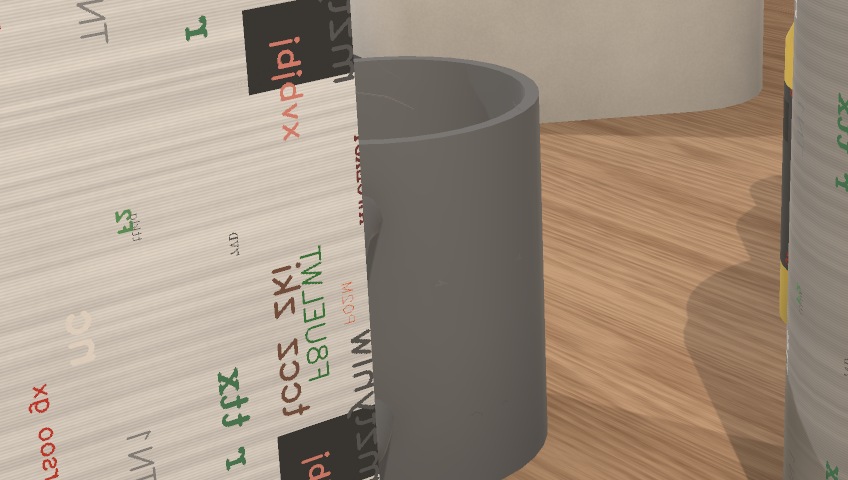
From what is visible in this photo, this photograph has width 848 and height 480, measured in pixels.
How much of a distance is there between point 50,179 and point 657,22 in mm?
439

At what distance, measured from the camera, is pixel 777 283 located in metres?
0.495

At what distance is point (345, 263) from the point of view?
0.253 m

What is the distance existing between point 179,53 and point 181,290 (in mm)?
31

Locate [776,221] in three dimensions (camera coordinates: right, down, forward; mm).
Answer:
(105, -5, 541)

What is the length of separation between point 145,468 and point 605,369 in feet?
0.725

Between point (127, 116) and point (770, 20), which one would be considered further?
point (770, 20)

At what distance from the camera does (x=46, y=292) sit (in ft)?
0.746

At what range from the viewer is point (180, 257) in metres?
0.237

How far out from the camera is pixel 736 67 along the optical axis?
2.139ft

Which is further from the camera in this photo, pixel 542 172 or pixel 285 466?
pixel 542 172

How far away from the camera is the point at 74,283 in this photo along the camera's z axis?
0.229 meters

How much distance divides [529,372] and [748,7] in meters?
0.290

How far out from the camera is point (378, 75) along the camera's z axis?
424 mm

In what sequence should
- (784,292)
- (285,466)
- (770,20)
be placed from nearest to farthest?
(285,466) → (784,292) → (770,20)

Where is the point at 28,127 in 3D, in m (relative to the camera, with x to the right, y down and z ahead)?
(-0.048, -0.014, 0.220)

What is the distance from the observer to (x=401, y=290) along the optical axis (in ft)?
1.222

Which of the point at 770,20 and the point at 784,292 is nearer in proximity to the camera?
the point at 784,292

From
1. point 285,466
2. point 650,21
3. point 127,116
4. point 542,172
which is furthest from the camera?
point 650,21

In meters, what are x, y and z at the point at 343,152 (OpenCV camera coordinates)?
(-0.011, -0.012, 0.248)

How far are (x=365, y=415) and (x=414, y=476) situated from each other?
0.128 m

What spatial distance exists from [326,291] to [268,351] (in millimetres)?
12

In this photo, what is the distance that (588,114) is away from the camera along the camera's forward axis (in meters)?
0.647
